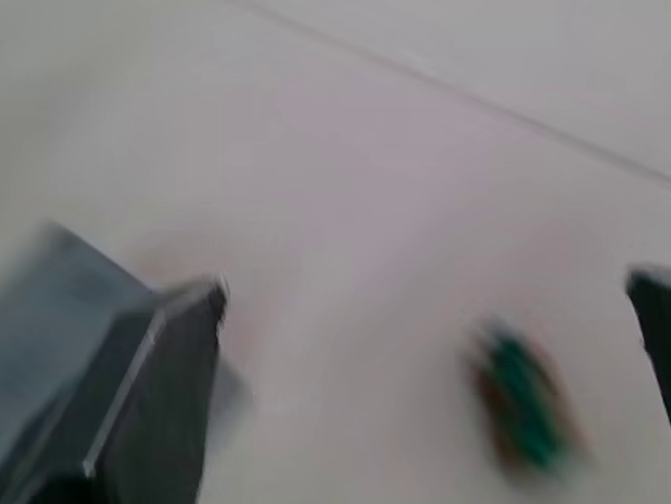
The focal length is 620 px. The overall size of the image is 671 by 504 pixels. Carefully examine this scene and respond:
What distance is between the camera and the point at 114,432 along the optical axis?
0.06 meters

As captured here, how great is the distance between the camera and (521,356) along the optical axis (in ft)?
0.66

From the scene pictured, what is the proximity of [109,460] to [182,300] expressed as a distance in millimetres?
29

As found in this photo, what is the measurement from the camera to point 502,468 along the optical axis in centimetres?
17.8

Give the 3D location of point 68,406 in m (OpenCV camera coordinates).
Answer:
(-0.028, 0.016, 0.065)

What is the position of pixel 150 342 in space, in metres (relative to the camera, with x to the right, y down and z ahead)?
(-0.021, 0.010, 0.072)

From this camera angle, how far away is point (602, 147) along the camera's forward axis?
27.9cm

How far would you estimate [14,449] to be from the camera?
0.207 feet

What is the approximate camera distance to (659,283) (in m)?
0.09

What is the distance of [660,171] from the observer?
26.3 cm

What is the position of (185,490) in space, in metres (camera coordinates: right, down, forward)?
(-0.019, 0.030, 0.078)

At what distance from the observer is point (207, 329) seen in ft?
0.31

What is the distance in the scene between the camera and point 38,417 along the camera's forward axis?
0.07 meters
